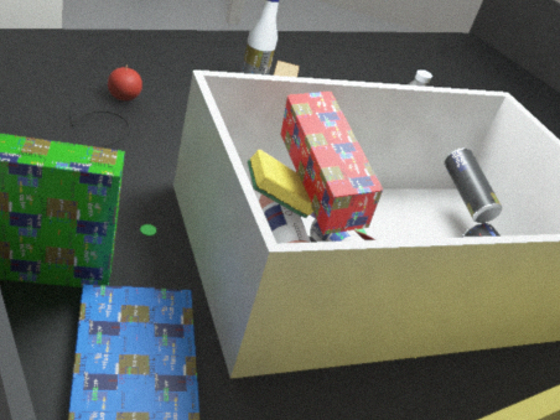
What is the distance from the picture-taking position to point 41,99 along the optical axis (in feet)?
3.961

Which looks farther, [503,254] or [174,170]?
[174,170]

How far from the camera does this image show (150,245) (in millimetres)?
968

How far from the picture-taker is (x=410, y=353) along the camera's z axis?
910mm

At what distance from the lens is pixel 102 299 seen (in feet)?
2.733

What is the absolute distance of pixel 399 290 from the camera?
80.2 centimetres

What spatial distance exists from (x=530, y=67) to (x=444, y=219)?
98.5 centimetres

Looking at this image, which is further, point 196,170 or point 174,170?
point 174,170

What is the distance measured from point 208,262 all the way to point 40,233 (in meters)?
0.227

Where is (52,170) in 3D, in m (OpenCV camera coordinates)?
(-0.267, -0.046, 0.749)

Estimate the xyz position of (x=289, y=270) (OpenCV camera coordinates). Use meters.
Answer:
(0.010, 0.068, 0.713)

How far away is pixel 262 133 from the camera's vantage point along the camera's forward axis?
1.068 meters

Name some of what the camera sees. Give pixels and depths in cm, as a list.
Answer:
- box (330, 162): 82.5 cm
- can (472, 186): 110.3 cm

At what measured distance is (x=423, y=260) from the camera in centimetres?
77.7

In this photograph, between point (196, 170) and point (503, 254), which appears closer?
point (503, 254)

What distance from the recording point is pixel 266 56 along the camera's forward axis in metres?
1.352

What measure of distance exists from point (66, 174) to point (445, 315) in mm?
525

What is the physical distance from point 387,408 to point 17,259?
20.37 inches
